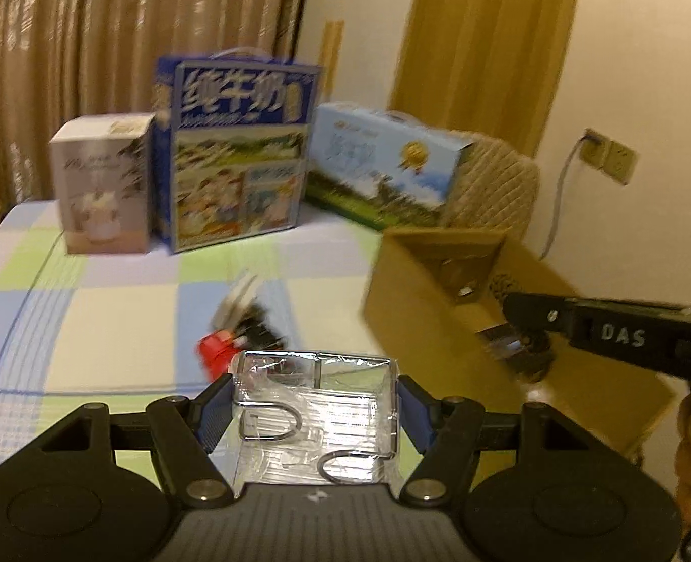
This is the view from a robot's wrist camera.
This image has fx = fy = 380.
**Judging from the image, how far is pixel (270, 138) from pixel (16, 120) (metres)? Number only.**
1.335

**camera to pixel (338, 31) longer than camera to pixel (292, 35)? Reply YES or NO.**
NO

**camera to pixel (519, 141) distance pls
In metres, please. Number only.**
0.911

**Pixel (107, 66) or pixel (270, 138), farther from camera?**
pixel (107, 66)

